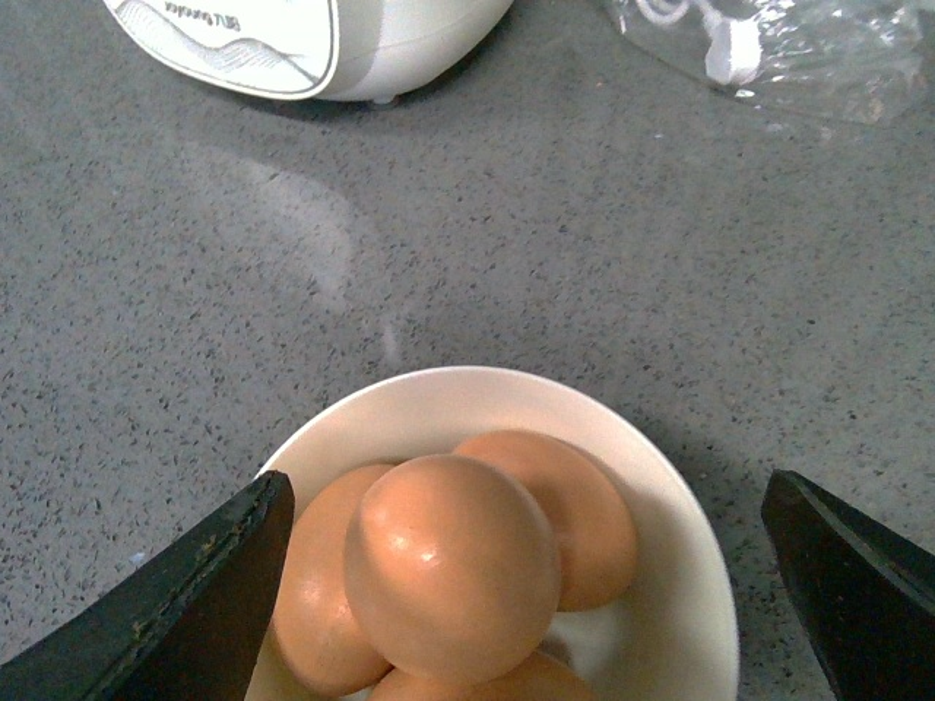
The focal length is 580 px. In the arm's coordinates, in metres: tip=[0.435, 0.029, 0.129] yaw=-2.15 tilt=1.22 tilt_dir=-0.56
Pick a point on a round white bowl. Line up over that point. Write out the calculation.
Round white bowl: pixel (663, 643)
Where the gripper would land: (513, 503)
Offset right in the image: about 0.039 m
Offset up in the image: about -0.010 m
Image right, in the arm's axes = (cos(yaw), sin(yaw)) = (cos(-2.15), sin(-2.15)) = (-0.547, -0.837)
Image up, in the arm's axes = (-sin(yaw), cos(yaw)) = (0.837, -0.547)
Move = offset right * image right + offset up * image up = 0.039 * (-0.547, -0.837) + (-0.010) * (0.837, -0.547) = (-0.030, -0.027) m
New position = tip + move = (0.435, 0.029) + (-0.030, -0.027) = (0.405, 0.002) m
Length of the move = sqrt((-0.030)^2 + (-0.027)^2) = 0.040 m
Lined up before moving (within 0.02 m)? 0.040 >= 0.02, so no
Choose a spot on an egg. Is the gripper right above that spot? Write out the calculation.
Egg: pixel (453, 577)
Where the gripper would land: (513, 503)
Offset right in the image: about -0.010 m
Offset up in the image: about -0.012 m
Image right, in the arm's axes = (cos(yaw), sin(yaw)) = (cos(-2.15), sin(-2.15)) = (-0.547, -0.837)
Image up, in the arm's axes = (-sin(yaw), cos(yaw)) = (0.837, -0.547)
Move = offset right * image right + offset up * image up = -0.010 * (-0.547, -0.837) + (-0.012) * (0.837, -0.547) = (-0.005, 0.015) m
New position = tip + move = (0.435, 0.029) + (-0.005, 0.015) = (0.430, 0.044) m
Length of the move = sqrt((-0.005)^2 + 0.015^2) = 0.016 m
Lined up (within 0.02 m)? 0.016 < 0.02, so yes
